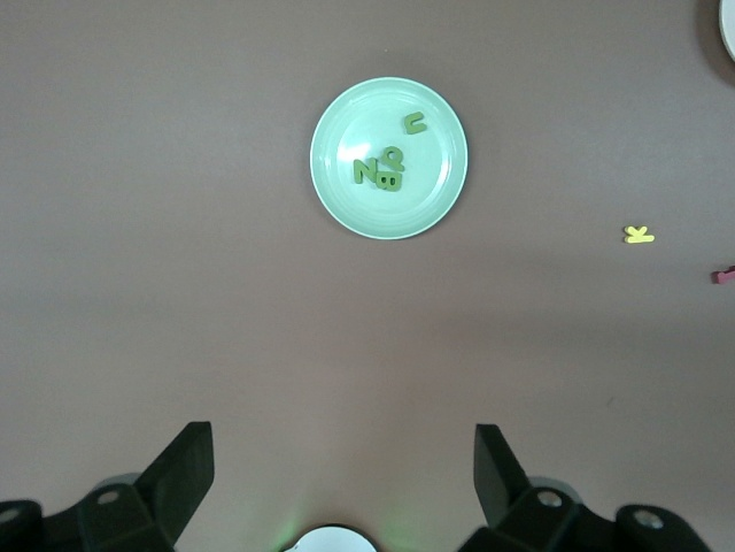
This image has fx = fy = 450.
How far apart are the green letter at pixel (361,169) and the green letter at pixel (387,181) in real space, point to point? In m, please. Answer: 0.038 m.
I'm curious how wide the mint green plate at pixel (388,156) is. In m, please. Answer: 0.199 m.
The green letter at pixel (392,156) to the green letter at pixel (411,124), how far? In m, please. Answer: 0.047 m.
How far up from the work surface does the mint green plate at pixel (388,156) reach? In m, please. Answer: 0.018 m.
